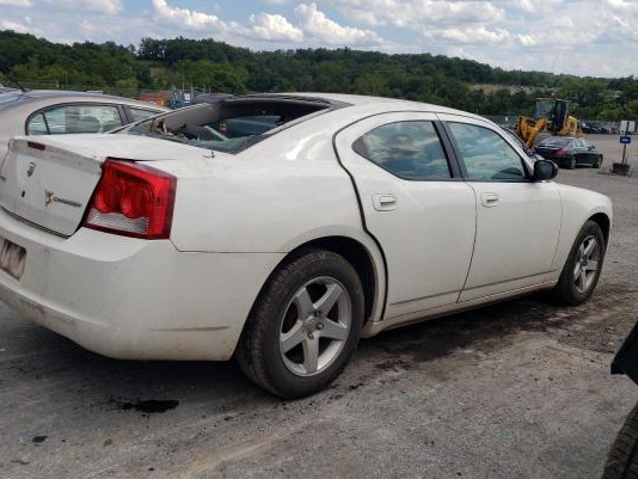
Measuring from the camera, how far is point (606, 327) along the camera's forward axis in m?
4.95

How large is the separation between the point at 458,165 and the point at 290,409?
72.0 inches

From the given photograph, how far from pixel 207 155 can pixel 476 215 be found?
1744 millimetres

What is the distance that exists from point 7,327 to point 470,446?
9.18 ft

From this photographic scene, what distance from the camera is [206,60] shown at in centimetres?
6713

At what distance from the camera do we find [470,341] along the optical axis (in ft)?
14.6

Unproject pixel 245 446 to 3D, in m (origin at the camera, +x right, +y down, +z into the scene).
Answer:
(-0.31, 0.88, 2.87)

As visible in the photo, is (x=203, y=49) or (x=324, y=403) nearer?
(x=324, y=403)

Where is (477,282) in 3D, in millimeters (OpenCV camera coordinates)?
(978, 266, 4203)

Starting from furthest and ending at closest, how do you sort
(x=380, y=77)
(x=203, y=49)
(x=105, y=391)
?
(x=203, y=49)
(x=380, y=77)
(x=105, y=391)

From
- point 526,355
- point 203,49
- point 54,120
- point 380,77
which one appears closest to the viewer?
point 526,355

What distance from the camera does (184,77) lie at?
196ft

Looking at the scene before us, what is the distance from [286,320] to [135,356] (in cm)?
76

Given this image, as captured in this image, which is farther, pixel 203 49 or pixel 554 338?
pixel 203 49

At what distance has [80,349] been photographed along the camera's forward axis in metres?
3.78

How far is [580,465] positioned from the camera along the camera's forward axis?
2.93 meters

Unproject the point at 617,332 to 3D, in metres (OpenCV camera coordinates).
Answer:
(2.11, 0.66, 4.85)

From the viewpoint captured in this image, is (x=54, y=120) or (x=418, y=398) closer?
(x=418, y=398)

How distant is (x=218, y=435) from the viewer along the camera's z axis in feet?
9.66

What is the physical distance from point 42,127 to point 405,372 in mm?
4092

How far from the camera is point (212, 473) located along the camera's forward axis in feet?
8.66

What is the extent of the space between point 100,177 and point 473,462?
200 cm

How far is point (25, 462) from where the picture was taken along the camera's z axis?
2.61 m
